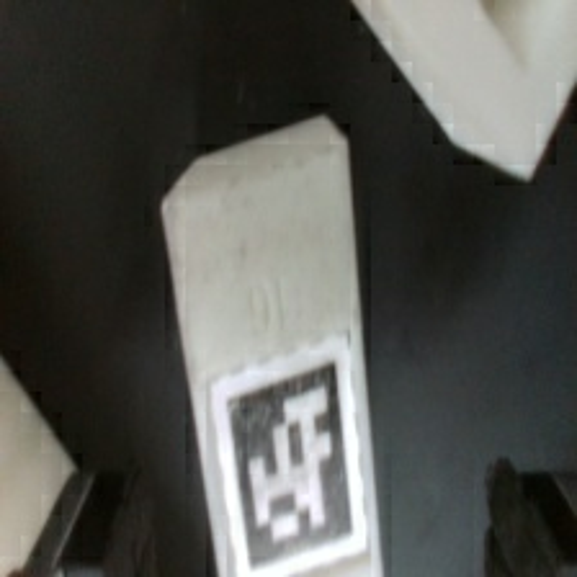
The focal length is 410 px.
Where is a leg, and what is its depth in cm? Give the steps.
Pixel: (266, 284)
Edge pixels: (187, 359), (361, 345)
Span in the image = sqrt((361 - 187)^2 + (359 - 345)^2) = 175 px
Physical span ≈ 3.0 cm
Distance from the camera = focal length * physical span / span in the image = 410 * 3.0 / 175 = 7.0 cm
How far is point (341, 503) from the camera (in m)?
0.074
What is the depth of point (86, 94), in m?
0.088
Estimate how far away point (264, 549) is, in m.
0.075
